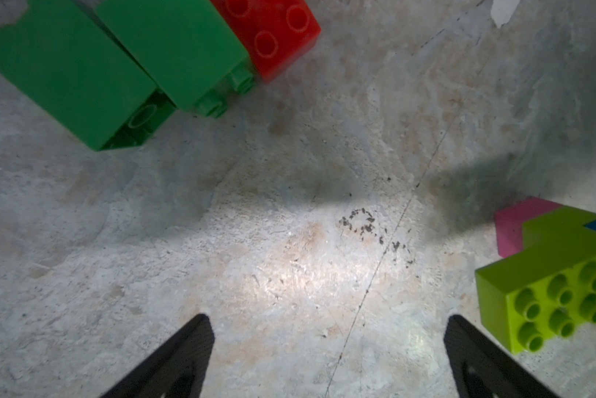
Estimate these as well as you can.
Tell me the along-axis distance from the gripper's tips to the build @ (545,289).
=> Roughly 1.2 cm.
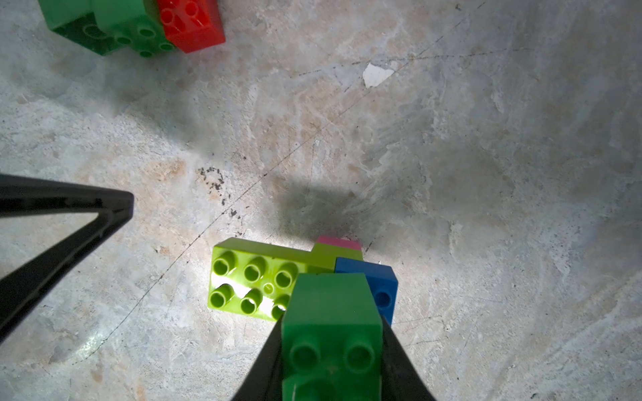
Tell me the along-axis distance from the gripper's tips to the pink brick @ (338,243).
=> Roughly 6.3 cm.
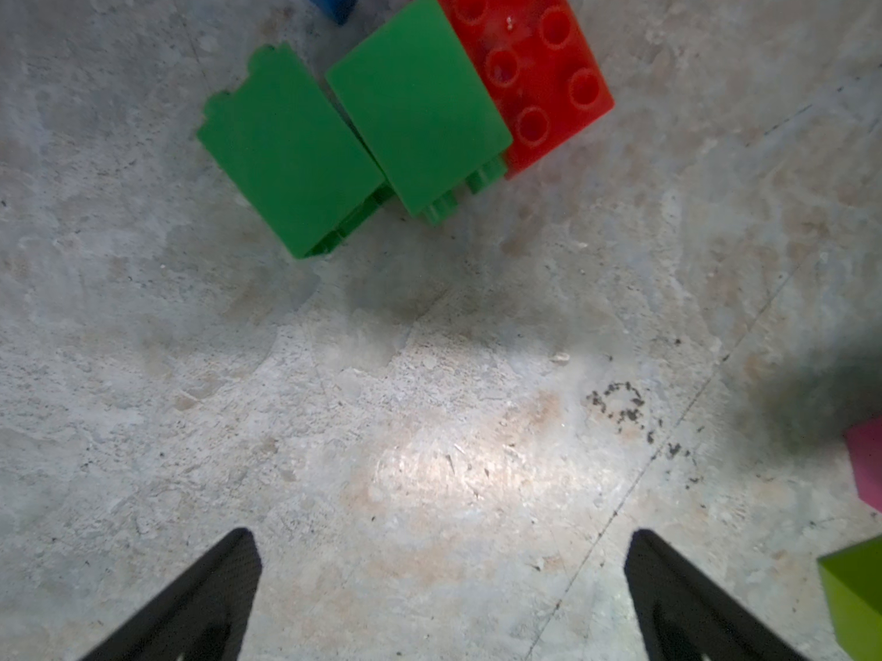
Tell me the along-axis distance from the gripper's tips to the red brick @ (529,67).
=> Roughly 6.2 cm.
